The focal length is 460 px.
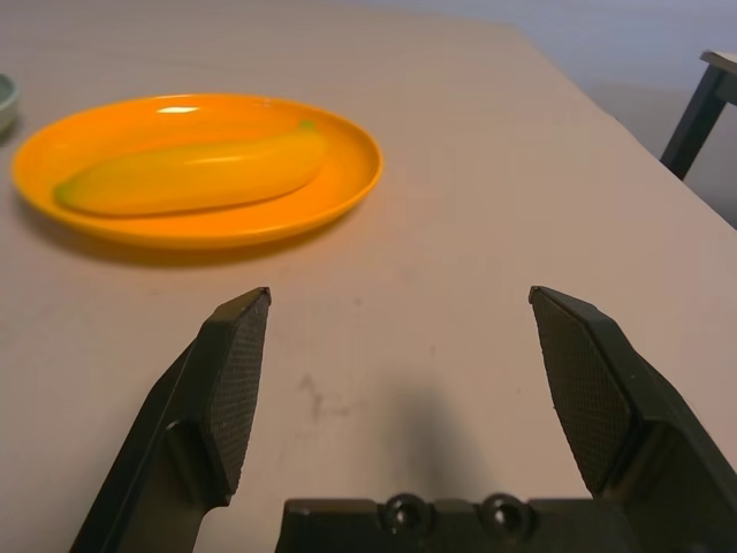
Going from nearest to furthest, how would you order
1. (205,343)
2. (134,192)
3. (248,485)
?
(205,343) → (248,485) → (134,192)

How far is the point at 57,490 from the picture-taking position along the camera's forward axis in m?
0.138

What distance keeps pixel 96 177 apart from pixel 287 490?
18.6 centimetres

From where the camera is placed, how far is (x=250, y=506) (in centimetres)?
14.2

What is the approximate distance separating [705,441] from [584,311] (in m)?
0.038

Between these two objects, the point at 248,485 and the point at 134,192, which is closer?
the point at 248,485

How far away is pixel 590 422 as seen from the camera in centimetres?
9.3

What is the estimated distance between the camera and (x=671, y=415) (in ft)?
0.248

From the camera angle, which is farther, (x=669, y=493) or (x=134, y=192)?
(x=134, y=192)

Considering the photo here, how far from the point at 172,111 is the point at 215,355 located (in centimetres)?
28.4

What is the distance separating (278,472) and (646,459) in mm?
112

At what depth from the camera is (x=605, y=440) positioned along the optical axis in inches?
3.40

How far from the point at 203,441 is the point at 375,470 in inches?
3.58

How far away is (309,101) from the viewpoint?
40.8 cm

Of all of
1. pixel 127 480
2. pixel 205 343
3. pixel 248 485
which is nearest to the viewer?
pixel 127 480

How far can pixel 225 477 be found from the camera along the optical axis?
0.086m

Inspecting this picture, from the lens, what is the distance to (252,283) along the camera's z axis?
0.219 meters

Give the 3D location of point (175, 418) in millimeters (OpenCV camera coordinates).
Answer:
(-32, 25, 78)

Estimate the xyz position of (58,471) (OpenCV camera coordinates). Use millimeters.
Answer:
(-96, 62, 142)

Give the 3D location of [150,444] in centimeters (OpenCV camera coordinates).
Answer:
(-3.5, 2.7, 7.3)

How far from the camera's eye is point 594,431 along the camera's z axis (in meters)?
0.091

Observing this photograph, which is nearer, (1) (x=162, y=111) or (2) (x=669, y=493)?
(2) (x=669, y=493)
